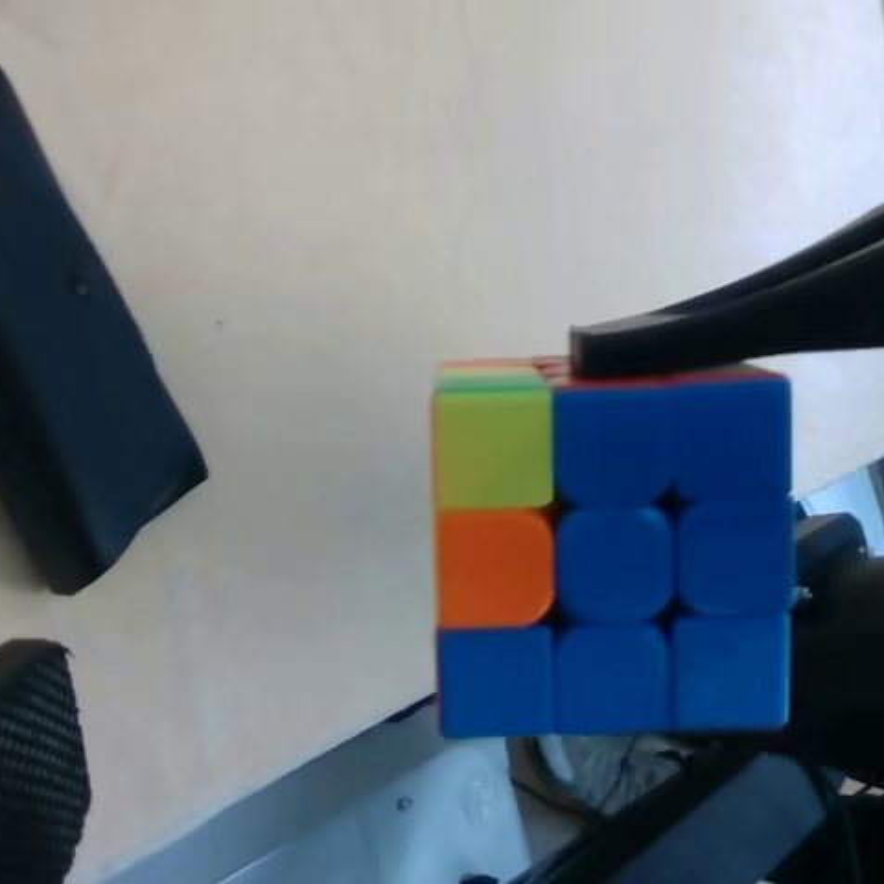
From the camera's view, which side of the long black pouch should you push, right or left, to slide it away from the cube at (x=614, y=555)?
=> right
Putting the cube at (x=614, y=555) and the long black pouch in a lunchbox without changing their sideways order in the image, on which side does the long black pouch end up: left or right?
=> left
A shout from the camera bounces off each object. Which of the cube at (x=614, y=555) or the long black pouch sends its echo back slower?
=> the long black pouch
